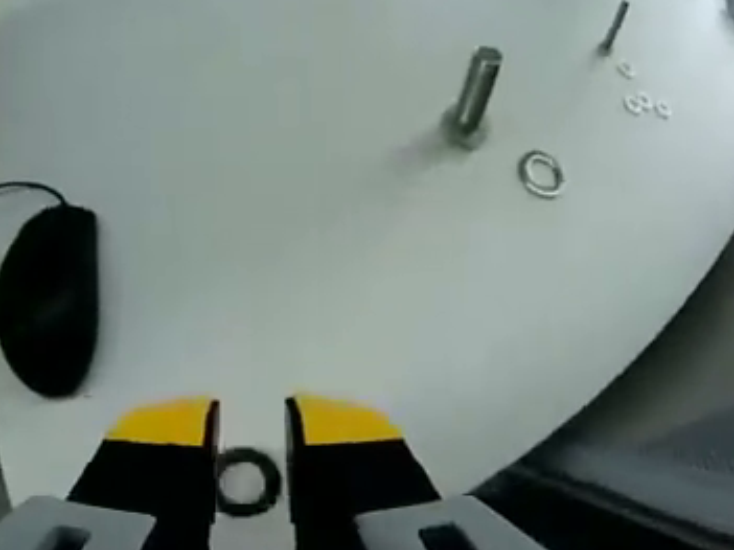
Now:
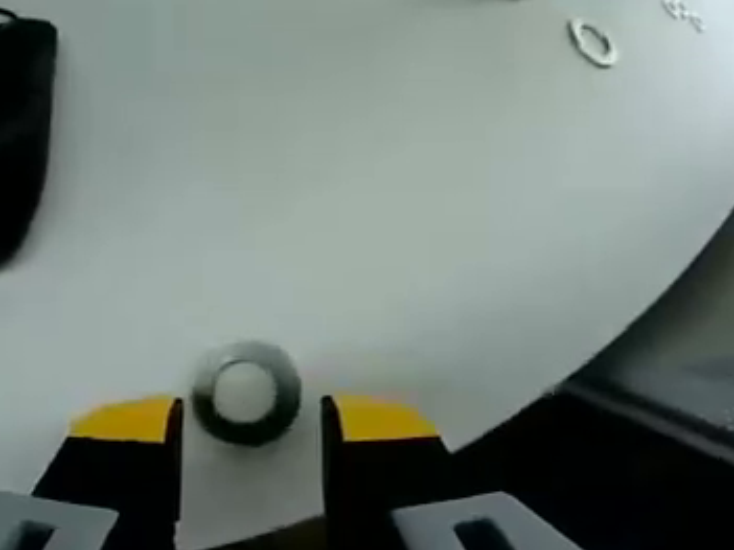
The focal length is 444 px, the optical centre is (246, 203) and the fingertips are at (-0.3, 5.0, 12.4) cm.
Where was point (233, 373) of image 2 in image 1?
[235, 469]
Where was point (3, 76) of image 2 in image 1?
[60, 255]
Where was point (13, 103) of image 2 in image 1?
[70, 275]
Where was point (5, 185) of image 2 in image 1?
[67, 337]
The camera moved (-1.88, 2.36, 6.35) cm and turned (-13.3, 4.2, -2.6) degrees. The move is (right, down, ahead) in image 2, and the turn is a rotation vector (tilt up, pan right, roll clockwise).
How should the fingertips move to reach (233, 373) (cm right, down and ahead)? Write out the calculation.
Same point in image 1: (235, 469)
Lens distortion: too large to triangulate
Depth: about 14.0 cm
Right of the camera: about -0.4 cm
Down from the camera: about 5.6 cm
Offset = (right, down, depth) - fingertips = (-0.4, 5.6, 14.0) - (-0.3, 5.0, 12.4) = (-0.1, 0.6, 1.6) cm
Is that point where the fingertips would close? no
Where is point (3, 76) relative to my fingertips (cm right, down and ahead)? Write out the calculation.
Same point in image 1: (60, 255)
Lens distortion: too large to triangulate
Depth: about 15.8 cm
Right of the camera: about -10.1 cm
Down from the camera: about -5.3 cm
Offset = (right, down, depth) - fingertips = (-10.1, -5.3, 15.8) - (-0.3, 5.0, 12.4) = (-9.8, -10.3, 3.4) cm
Is that point where the fingertips would close? no
